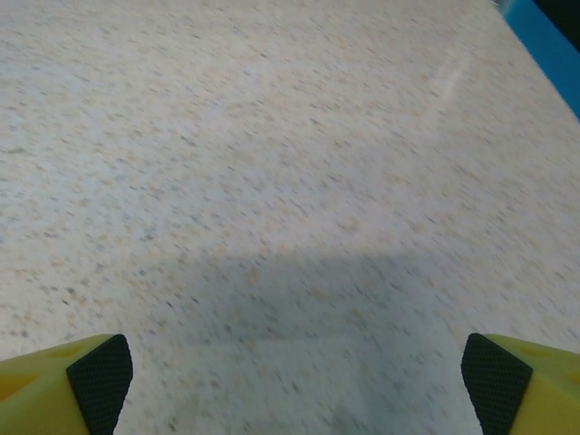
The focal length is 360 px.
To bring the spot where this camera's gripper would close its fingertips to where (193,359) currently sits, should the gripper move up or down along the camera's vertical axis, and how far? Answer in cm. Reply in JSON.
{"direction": "down", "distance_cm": 2.7}

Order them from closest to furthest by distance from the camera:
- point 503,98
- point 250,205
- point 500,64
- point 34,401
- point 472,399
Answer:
point 34,401 < point 472,399 < point 250,205 < point 503,98 < point 500,64

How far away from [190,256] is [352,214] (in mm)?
94

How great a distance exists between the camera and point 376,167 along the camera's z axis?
22.9 cm

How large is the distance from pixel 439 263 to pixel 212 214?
0.129m

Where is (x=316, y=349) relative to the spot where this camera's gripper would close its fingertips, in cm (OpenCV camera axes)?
(1.0, 2.5, 7.2)

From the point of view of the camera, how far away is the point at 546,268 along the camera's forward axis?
0.659 feet

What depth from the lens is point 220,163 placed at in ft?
0.713

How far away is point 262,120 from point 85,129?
11.2 centimetres

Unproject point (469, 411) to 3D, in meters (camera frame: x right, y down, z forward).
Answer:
(0.080, 0.085, 0.157)

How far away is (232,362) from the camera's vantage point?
0.520 ft

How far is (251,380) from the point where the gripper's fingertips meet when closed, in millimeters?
74

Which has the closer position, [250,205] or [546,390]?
[546,390]

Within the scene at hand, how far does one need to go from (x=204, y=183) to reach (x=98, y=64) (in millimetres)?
136

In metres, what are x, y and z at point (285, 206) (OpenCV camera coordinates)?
(-0.003, -0.009, 0.206)

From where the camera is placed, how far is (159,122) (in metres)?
0.231

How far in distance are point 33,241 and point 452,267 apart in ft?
0.727

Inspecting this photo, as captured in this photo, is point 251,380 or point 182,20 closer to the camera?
point 251,380

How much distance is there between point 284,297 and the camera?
17.7cm

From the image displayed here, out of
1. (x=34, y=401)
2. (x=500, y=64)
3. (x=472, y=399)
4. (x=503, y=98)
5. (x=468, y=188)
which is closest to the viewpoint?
(x=34, y=401)

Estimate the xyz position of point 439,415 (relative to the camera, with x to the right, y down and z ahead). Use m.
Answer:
(0.065, 0.086, 0.155)

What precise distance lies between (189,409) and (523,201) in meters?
0.226

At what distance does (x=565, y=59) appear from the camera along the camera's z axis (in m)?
0.348

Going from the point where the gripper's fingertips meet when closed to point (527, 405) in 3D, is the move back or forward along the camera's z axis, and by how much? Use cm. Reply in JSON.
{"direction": "back", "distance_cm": 2.4}

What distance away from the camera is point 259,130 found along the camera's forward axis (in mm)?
236

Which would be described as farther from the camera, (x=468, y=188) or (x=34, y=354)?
(x=468, y=188)

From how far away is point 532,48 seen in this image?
381 mm
